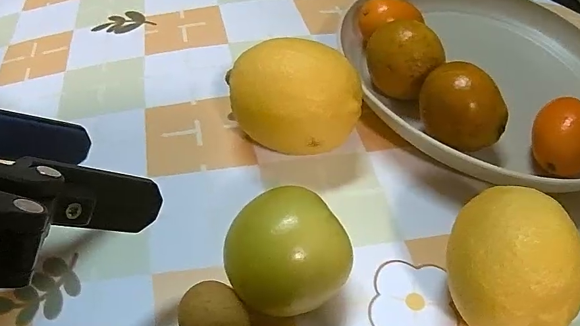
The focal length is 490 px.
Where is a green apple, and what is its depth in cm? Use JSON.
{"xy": [289, 251], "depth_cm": 16.5}
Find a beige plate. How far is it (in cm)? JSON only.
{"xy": [538, 58], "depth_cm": 27.1}
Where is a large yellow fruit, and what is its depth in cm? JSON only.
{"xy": [519, 269], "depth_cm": 14.2}
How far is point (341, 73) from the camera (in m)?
0.207
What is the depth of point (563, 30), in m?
0.268
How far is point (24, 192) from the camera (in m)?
0.116
